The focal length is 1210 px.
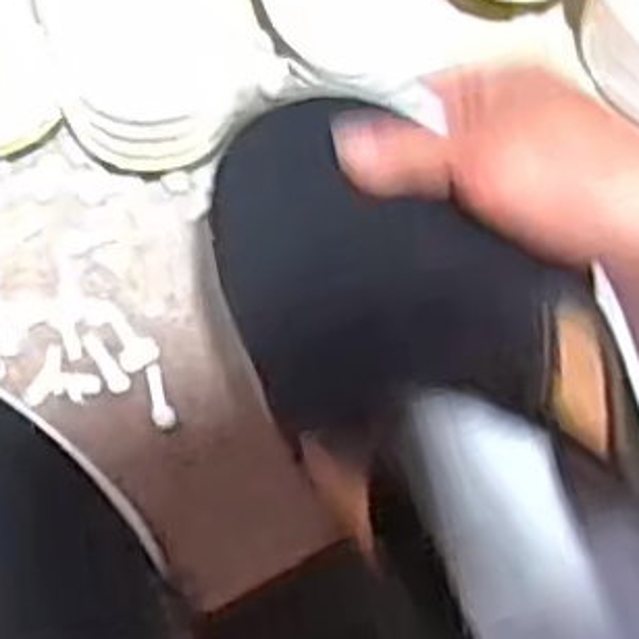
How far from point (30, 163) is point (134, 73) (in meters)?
0.057

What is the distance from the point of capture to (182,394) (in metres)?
0.437

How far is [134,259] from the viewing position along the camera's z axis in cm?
46.0

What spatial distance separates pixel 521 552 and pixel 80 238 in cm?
22.1

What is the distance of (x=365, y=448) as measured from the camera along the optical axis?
0.350 m

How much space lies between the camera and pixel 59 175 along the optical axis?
47.9 centimetres

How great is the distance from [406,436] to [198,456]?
0.105 meters

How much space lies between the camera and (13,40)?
19.53 inches

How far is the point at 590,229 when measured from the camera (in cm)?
32.8

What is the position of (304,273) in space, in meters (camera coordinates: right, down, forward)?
(-0.004, -0.014, 0.356)

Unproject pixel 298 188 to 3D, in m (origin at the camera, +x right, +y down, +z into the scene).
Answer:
(-0.006, -0.039, 0.359)

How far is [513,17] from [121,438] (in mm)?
239

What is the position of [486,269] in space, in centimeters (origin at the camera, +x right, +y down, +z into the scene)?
(4.8, -1.5, 35.2)

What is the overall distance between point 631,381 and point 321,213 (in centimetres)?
10.1

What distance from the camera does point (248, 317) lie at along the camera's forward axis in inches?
13.98

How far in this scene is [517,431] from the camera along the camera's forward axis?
34.3 centimetres

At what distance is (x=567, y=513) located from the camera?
0.329 meters
